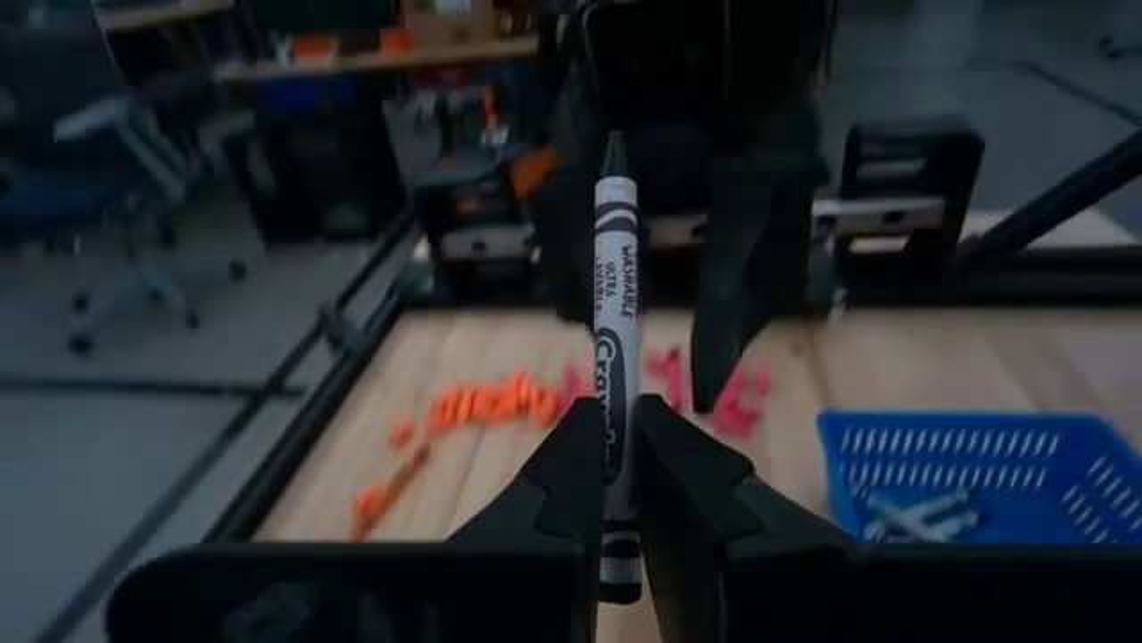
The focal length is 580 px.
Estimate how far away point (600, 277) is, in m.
0.11
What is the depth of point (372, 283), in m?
2.39
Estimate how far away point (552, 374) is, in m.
0.49
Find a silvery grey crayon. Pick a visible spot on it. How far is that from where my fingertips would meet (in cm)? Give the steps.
Where the fingertips would meet: at (628, 428), depth ≈ 11.0 cm
Silvery grey crayon: at (616, 190), depth ≈ 11.4 cm
Ahead = object depth − fingertip depth = 11.4 − 11.0 = 0.4 cm
Right of the fingertips ≈ -0.2 cm
Down from the fingertips ≈ -4.6 cm
Straight-line distance = √(ahead² + right² + down²) = √(0.4² + (-0.2)² + (-4.6)²) = 4.6 cm
